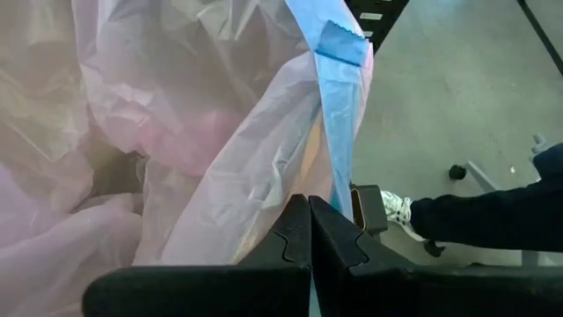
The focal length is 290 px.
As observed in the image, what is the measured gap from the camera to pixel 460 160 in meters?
1.365

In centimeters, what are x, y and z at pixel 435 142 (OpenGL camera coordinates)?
(74.3, 9.4, -138.7)

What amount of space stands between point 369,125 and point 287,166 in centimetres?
132.1

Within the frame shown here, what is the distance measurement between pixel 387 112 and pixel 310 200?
143.1 centimetres

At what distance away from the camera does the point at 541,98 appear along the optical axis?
167.5 centimetres

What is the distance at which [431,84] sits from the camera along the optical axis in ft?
5.117

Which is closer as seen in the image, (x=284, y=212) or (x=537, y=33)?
(x=284, y=212)

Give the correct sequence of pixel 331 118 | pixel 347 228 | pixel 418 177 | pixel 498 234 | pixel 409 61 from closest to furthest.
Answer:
pixel 347 228 < pixel 331 118 < pixel 498 234 < pixel 418 177 < pixel 409 61

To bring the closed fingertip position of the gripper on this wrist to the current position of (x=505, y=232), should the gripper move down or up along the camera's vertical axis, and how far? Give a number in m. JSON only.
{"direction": "down", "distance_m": 0.172}

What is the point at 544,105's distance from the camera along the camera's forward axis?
165.3cm

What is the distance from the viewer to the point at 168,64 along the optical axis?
178mm

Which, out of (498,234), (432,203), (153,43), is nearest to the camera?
(153,43)

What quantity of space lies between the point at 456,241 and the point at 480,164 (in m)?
0.652

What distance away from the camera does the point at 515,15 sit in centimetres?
200.0

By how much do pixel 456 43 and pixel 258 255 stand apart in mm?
2146

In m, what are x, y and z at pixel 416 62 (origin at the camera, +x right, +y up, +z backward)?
(0.754, 0.560, -1.611)

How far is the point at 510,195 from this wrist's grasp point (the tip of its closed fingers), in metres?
0.864

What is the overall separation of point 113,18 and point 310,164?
15.0cm

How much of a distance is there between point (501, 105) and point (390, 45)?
71.2cm

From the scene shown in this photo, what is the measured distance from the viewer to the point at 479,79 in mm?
1650

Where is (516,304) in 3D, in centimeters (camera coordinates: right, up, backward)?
(3.0, -1.9, -3.7)

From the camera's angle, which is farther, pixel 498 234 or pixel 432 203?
pixel 432 203

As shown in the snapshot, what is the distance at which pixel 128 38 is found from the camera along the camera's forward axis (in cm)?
17.2

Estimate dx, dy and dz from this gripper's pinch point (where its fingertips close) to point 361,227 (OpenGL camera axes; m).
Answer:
(0.065, -0.045, -0.166)

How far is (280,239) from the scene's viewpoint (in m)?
0.070

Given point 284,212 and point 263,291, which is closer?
point 263,291

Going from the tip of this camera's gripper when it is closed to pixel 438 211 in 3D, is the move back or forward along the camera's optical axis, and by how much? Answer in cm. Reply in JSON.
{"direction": "forward", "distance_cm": 84.9}
